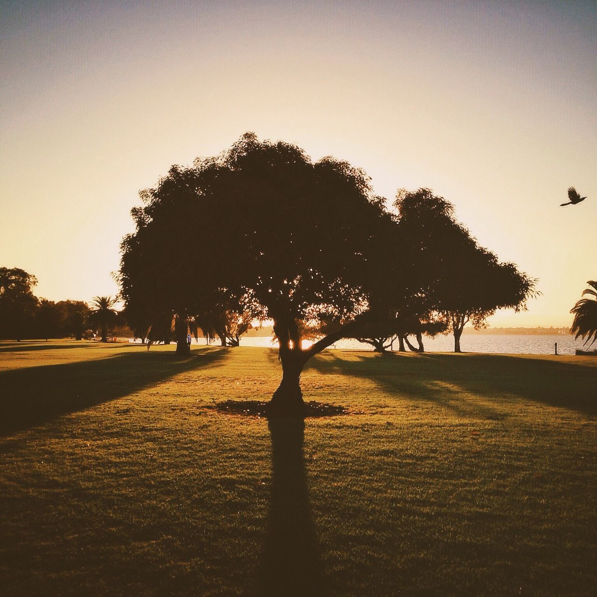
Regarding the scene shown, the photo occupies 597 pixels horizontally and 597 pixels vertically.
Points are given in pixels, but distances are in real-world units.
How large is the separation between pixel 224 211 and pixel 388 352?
54742 millimetres

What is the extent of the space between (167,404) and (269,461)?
9.03 metres

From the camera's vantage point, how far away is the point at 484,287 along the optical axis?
1570 centimetres

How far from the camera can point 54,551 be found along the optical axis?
5656 mm

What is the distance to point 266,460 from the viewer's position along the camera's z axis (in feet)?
32.0

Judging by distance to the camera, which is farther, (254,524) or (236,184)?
(236,184)

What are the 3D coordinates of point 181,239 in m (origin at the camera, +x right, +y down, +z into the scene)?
(-3.82, -1.91, 13.70)

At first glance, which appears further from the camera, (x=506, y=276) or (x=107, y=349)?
(x=107, y=349)

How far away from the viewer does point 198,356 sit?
48219mm

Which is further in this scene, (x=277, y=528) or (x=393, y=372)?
(x=393, y=372)

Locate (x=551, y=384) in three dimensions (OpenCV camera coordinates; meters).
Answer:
(15.44, 5.21, 25.64)

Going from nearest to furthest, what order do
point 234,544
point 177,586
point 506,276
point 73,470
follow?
point 177,586 → point 234,544 → point 73,470 → point 506,276

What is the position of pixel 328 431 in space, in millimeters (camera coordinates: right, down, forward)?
(907, 4016, 12695)

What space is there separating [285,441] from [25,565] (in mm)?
6845

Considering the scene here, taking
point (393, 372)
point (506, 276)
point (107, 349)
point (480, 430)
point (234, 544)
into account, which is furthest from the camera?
point (107, 349)

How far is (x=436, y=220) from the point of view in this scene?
15.8 metres

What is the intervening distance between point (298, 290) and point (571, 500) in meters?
9.98

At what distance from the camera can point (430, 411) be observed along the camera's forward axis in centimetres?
1641

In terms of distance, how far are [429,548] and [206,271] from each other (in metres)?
10.4

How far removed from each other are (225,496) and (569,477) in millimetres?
6991

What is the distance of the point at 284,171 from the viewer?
15023 millimetres

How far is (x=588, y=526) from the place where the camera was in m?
6.47

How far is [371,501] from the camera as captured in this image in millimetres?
7371
